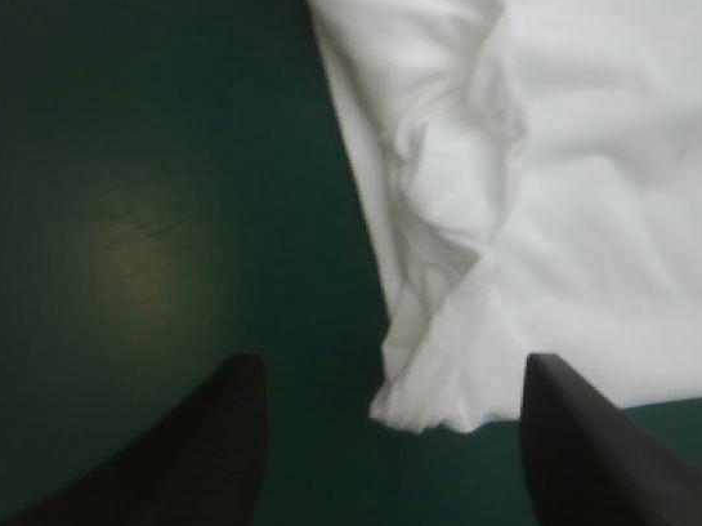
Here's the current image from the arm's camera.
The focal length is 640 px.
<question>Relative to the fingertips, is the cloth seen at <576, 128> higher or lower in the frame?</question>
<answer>higher</answer>
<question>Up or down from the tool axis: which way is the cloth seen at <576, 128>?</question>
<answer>up</answer>
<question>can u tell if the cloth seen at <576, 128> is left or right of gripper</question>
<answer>right</answer>
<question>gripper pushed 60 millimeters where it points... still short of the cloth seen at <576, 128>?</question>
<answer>yes</answer>
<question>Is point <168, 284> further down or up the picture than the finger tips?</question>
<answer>up</answer>
